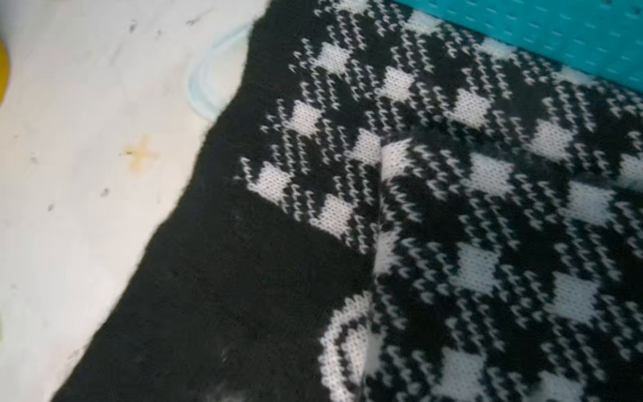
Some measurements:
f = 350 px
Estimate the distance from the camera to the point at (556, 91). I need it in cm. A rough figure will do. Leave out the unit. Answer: 17
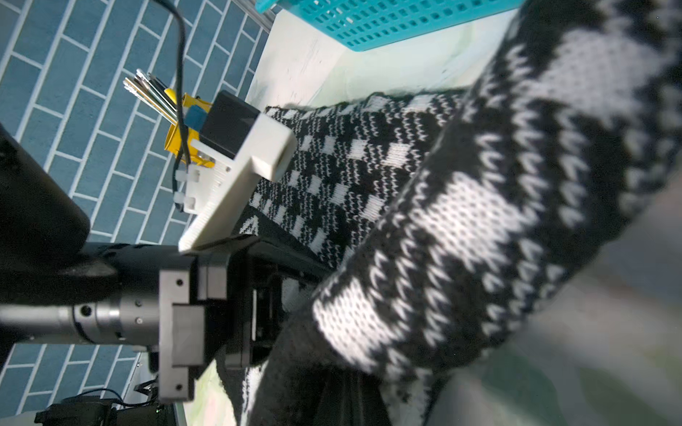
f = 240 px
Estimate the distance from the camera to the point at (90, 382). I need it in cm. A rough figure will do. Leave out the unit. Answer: 56
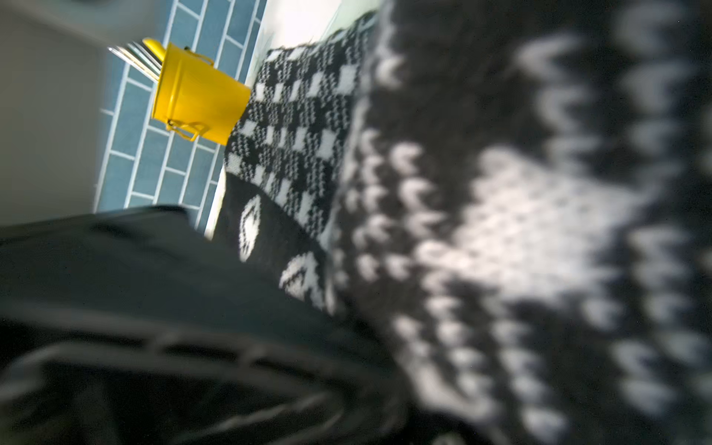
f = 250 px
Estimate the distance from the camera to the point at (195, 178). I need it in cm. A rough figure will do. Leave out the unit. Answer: 54
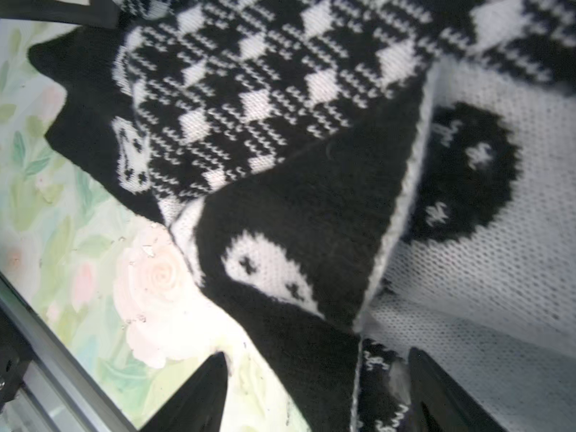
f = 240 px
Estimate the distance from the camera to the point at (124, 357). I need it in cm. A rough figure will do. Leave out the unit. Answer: 22
